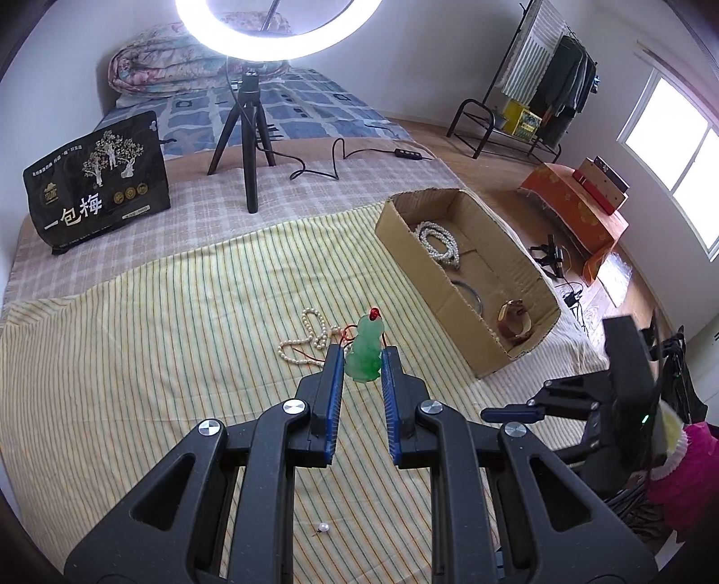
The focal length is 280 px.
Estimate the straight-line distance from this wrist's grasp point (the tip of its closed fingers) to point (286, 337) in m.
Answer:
0.153

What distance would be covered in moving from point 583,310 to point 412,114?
172.7cm

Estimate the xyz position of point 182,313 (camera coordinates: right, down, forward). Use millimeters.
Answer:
(-186, 31, 246)

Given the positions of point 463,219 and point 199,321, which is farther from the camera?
point 463,219

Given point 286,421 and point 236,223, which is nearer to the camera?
point 286,421

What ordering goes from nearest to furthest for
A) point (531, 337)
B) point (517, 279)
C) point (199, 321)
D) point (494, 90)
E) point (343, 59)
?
1. point (199, 321)
2. point (531, 337)
3. point (517, 279)
4. point (343, 59)
5. point (494, 90)

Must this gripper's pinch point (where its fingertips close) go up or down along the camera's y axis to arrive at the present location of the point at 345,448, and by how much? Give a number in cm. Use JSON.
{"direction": "down", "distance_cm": 11.2}

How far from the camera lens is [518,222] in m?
1.276

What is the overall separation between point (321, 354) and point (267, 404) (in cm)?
7.3

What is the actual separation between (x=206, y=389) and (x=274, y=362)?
0.238ft

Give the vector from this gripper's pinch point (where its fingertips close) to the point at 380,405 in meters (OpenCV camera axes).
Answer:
(0.019, 0.083, 0.118)

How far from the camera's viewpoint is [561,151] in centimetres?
215.1

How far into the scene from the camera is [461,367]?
0.974 feet

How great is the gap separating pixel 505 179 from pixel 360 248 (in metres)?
1.719

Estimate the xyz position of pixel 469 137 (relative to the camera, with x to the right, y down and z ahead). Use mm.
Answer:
(899, -1204, 1925)

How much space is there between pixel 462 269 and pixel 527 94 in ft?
6.863

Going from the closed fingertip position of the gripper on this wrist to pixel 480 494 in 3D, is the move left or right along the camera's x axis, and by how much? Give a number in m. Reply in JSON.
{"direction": "right", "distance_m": 0.027}

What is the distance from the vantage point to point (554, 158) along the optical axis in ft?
7.565

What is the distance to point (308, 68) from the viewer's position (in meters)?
1.196

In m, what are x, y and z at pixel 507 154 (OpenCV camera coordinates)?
(1.324, -1.168, 2.054)

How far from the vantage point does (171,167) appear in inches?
14.97

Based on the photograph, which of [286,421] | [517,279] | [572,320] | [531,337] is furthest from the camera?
[572,320]

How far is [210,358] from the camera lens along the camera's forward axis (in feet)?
0.752

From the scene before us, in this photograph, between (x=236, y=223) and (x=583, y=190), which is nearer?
(x=236, y=223)

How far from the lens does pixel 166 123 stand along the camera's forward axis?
19.78 inches

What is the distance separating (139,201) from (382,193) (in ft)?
1.291

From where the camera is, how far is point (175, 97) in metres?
0.632
